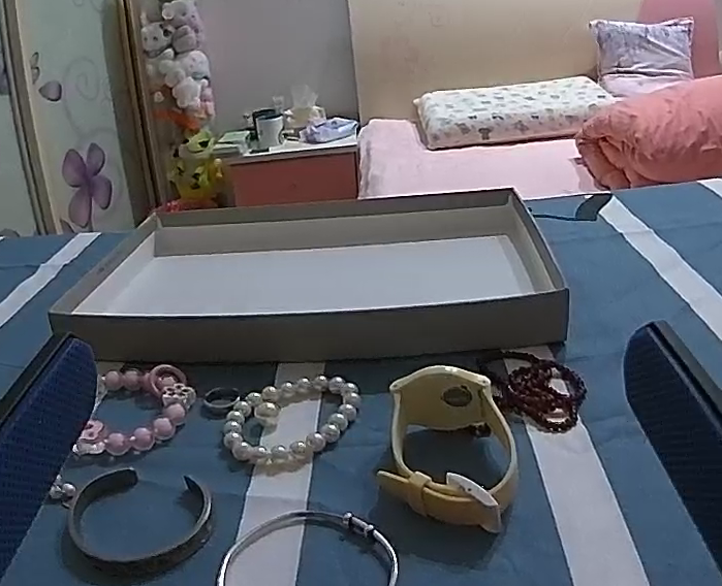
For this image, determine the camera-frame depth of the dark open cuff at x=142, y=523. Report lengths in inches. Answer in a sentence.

The scene depth at the dark open cuff at x=142, y=523 is 10 inches.

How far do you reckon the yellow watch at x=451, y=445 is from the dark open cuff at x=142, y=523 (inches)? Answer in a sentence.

The segment joining the yellow watch at x=451, y=445 and the dark open cuff at x=142, y=523 has a length of 6 inches.

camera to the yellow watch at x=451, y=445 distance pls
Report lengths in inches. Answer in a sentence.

The yellow watch at x=451, y=445 sits 12 inches from the camera.

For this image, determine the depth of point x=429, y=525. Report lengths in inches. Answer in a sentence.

Point x=429, y=525 sits 10 inches from the camera.

